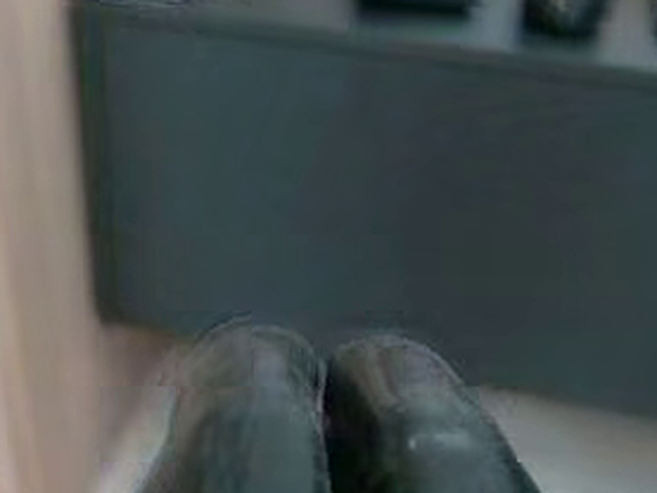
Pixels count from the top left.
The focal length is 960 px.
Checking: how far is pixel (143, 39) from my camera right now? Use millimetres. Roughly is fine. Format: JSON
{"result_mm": 775}
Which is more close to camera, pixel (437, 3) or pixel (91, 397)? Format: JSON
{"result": "pixel (437, 3)"}
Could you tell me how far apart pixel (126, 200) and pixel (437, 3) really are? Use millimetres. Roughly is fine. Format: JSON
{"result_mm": 317}
